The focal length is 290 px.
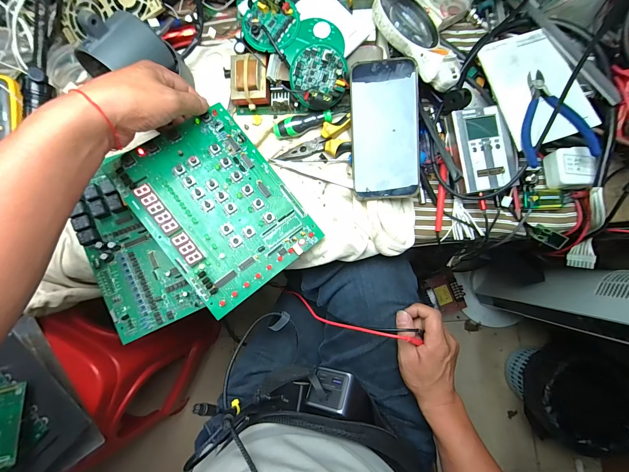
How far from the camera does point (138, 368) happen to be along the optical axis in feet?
2.221

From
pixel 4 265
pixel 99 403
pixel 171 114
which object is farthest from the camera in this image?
pixel 99 403

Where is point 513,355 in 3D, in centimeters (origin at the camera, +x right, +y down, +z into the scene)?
(65.9, 39.5, 95.5)

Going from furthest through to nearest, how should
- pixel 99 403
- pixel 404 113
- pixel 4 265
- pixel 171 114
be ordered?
1. pixel 99 403
2. pixel 404 113
3. pixel 171 114
4. pixel 4 265

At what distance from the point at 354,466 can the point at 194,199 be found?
0.343 metres

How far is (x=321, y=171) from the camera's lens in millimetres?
382

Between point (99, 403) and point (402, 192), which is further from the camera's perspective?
point (99, 403)

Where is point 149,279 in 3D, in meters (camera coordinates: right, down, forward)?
(-0.206, 0.054, 0.360)

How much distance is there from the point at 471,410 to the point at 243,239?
109.4cm

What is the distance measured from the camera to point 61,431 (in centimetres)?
50.8

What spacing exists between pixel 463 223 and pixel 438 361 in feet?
0.591

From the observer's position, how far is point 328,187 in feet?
1.240

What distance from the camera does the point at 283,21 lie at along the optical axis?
352 mm

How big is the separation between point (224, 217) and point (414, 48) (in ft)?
0.981

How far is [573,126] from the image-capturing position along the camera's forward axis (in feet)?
1.095

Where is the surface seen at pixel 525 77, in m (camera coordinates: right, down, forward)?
(0.249, -0.187, 0.340)

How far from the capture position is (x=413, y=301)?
0.409 meters

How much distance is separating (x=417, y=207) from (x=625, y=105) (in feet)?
0.791

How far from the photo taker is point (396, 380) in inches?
16.12

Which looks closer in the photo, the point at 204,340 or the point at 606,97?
the point at 606,97

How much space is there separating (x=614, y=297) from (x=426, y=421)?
0.418m

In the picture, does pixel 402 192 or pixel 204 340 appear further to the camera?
pixel 204 340

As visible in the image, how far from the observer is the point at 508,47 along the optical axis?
0.346m
